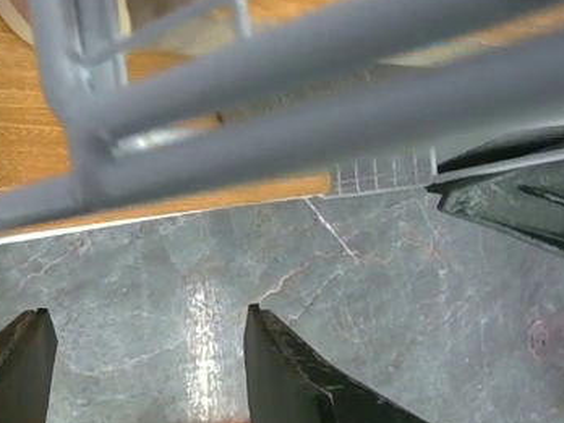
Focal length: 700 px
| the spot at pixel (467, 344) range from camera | 53 cm |
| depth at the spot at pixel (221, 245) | 37 cm |
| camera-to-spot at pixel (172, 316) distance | 35 cm |
